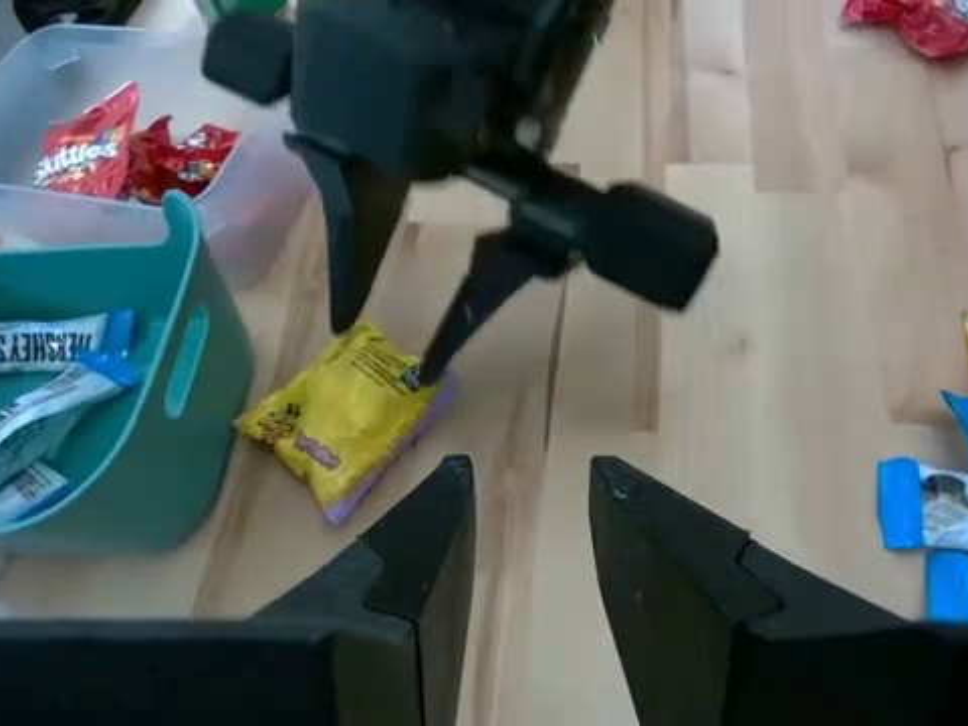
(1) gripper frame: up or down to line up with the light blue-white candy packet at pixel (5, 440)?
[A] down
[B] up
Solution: A
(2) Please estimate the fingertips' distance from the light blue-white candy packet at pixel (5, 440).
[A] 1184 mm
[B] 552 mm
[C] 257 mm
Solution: C
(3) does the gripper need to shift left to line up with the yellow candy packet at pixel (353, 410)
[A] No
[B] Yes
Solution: B
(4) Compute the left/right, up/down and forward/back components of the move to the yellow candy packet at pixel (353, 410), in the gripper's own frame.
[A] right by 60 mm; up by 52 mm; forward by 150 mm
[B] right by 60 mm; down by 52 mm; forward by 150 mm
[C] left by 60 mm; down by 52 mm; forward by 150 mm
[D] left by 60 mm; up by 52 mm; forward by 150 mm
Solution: C
